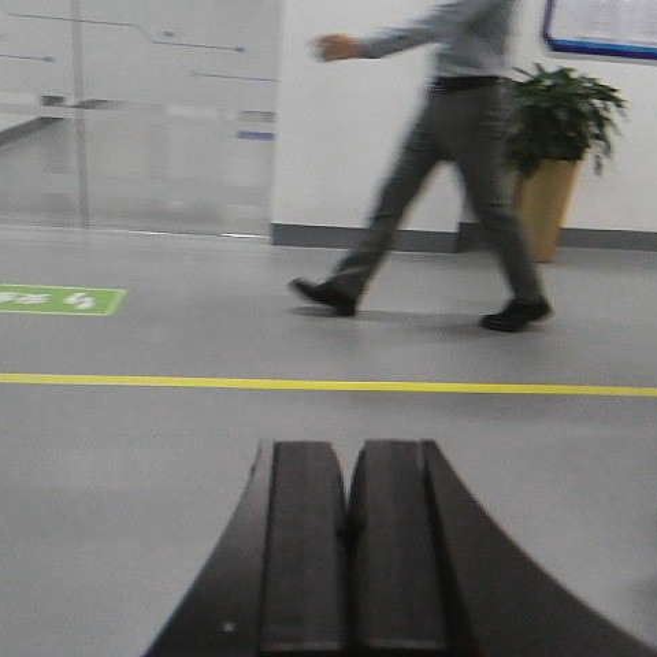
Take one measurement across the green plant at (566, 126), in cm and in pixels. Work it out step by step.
Actual size ≈ 44.8 cm
Opposite edges: (564, 158), (572, 68)
Size in the image = √((572 − 564)² + (158 − 68)²) = 90 px
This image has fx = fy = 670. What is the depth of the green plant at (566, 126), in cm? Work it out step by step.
Distance = focal length × actual size / size in the image = 670 × 44.8 / 90 = 333.5 cm
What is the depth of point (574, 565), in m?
1.414
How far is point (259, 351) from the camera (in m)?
2.232
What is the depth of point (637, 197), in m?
3.764
